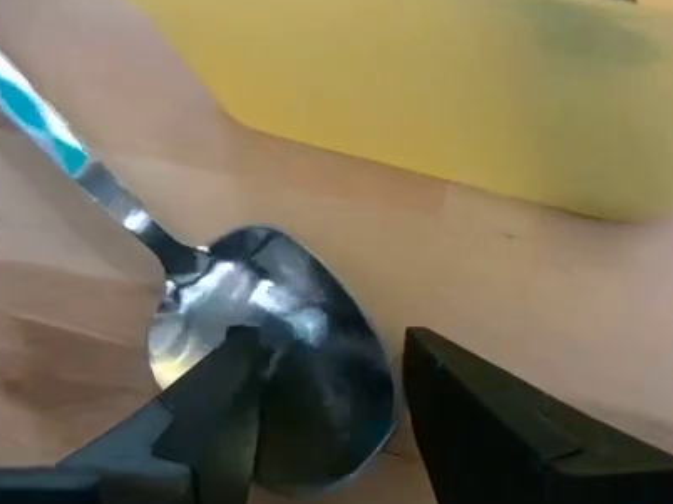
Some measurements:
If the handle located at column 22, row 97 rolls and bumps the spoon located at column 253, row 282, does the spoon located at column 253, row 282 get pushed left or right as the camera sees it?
right
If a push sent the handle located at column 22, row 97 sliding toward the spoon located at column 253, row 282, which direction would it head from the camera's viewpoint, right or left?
right
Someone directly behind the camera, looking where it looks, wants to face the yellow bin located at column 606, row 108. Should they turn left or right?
right
